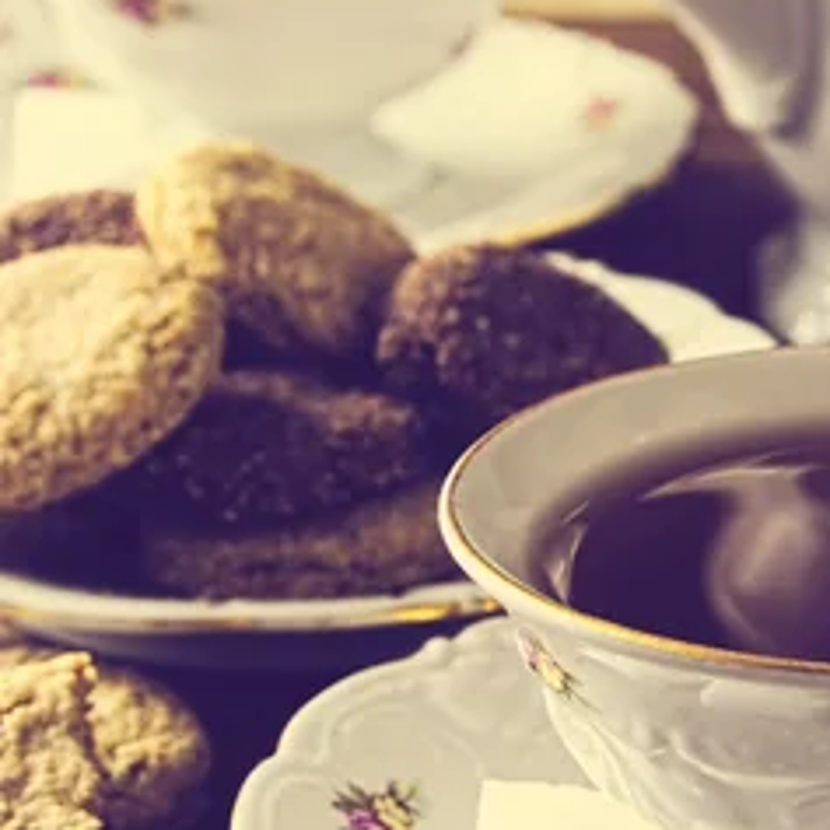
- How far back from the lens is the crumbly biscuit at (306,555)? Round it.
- about 24 in
